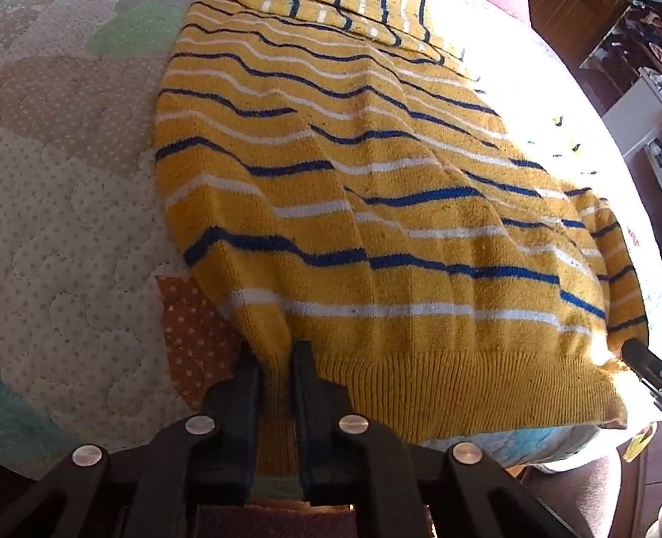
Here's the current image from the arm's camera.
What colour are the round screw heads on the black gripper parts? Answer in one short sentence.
The round screw heads are silver.
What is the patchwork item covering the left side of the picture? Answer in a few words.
A quilted bed cover
Give me the depth of the yellow knit sweater seen at column 368, row 189. Use a full sentence.
Along the camera's viewing axis, the yellow knit sweater seen at column 368, row 189 is 17.0 cm out.
The spot at pixel column 493, row 227 or the quilted bed cover seen at column 27, row 189, farther from camera? Use a full sentence.
Between the spot at pixel column 493, row 227 and the quilted bed cover seen at column 27, row 189, the one lying at greater depth is the spot at pixel column 493, row 227.
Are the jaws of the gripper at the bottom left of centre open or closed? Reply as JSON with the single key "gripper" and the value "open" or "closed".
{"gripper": "open"}
